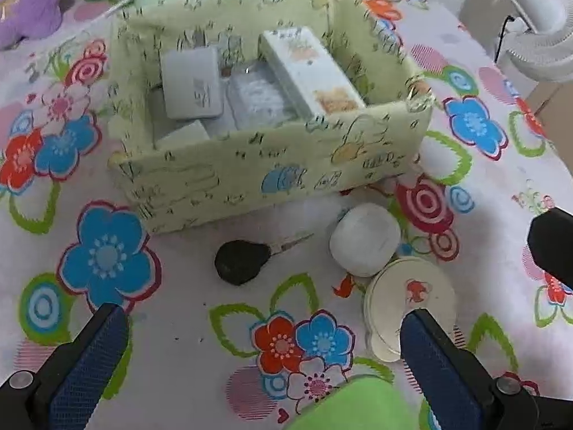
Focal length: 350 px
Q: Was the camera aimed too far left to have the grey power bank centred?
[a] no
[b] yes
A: [a]
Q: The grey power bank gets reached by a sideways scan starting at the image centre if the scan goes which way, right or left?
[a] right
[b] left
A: [b]
